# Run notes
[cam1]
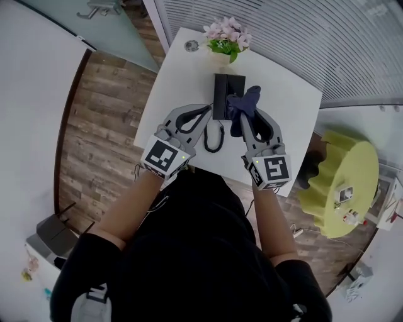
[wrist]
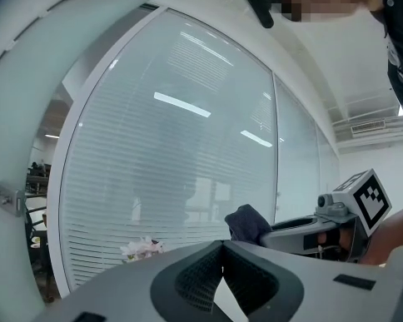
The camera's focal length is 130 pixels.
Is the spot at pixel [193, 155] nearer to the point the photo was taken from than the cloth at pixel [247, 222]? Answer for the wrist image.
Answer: nope
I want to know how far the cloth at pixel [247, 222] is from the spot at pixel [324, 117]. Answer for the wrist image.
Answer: 3.011 metres
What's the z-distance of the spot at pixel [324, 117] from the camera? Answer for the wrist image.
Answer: 1.749 metres
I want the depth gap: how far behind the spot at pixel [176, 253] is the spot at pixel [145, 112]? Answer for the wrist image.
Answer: 0.413 metres
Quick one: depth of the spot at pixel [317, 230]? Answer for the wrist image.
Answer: 0.091 metres
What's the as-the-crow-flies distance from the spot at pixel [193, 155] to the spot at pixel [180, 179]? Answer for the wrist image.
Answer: 0.115 metres
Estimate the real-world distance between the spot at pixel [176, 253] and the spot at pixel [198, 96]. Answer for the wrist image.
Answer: 0.649 metres
